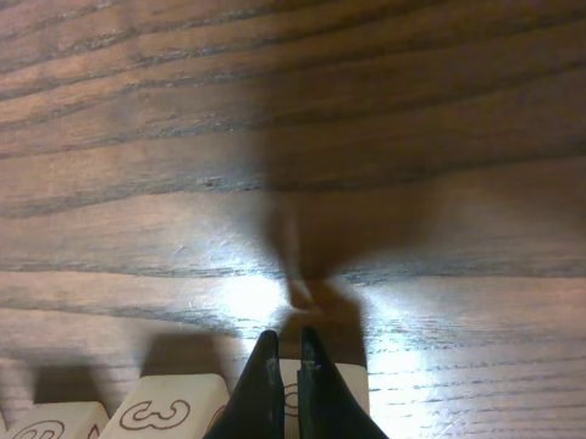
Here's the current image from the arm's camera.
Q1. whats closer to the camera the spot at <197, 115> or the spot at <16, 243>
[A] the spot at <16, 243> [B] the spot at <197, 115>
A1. B

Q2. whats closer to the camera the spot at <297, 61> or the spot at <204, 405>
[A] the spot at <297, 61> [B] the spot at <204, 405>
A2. A

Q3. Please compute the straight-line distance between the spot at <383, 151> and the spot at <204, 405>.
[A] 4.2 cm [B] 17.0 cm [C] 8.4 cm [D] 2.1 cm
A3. C

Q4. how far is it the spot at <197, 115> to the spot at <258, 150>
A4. 1.7 cm

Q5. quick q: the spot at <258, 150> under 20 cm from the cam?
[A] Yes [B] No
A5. A

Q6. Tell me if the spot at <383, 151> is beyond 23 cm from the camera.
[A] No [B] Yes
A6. A

